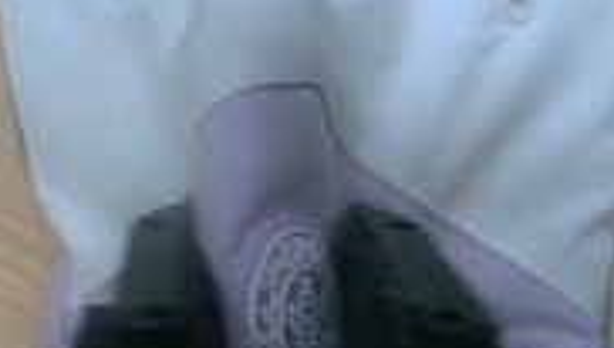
In terms of distance to the camera, between pixel (393,322) and pixel (126,92) the larger belongs to pixel (126,92).
The segment joining pixel (237,217) and pixel (393,322) has a length of 0.024 m.
Of pixel (298,319) and pixel (362,136), the more remote from the camera is pixel (362,136).
The direct distance between pixel (126,92) and pixel (362,136) works out to 0.038 m.
Measured from the camera, pixel (237,217) is 0.092 m away.
Relative to the camera, pixel (325,103) sits at a depth of 0.110 m.
The distance from the camera to pixel (183,59) is 0.107 m.
